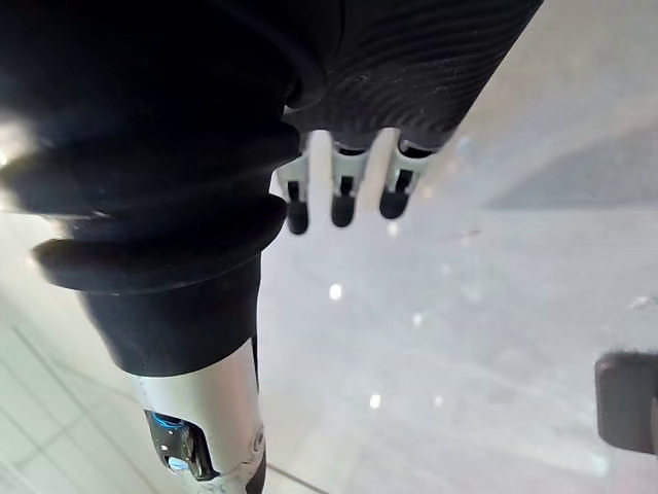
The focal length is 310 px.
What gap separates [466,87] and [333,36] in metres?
0.04

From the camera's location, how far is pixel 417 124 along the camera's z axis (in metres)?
0.09

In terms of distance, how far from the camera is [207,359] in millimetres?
75

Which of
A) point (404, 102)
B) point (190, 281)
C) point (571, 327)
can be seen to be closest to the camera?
point (190, 281)

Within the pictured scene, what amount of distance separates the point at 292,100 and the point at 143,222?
0.04m

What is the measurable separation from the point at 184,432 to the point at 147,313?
4.4 centimetres

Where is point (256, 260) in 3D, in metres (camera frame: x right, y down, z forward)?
(-0.015, 0.001, 0.071)

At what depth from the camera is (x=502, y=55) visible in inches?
2.76

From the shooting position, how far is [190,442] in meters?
0.09

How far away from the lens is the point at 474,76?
68 mm

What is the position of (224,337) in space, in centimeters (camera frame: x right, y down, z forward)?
(-2.3, 1.9, 7.4)

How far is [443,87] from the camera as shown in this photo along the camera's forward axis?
0.07m

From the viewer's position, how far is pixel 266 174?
2.29 inches

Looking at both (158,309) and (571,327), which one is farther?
(571,327)

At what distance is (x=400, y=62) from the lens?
5.9 cm

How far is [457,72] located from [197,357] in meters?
0.09

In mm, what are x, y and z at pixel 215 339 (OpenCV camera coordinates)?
(-25, 20, 73)

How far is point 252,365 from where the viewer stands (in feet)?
0.29

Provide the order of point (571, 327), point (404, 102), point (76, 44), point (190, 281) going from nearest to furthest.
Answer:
point (76, 44)
point (190, 281)
point (404, 102)
point (571, 327)

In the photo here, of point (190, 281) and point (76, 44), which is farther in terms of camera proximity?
point (190, 281)

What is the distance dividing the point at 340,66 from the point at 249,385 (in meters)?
0.08

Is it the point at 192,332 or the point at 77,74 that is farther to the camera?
the point at 192,332
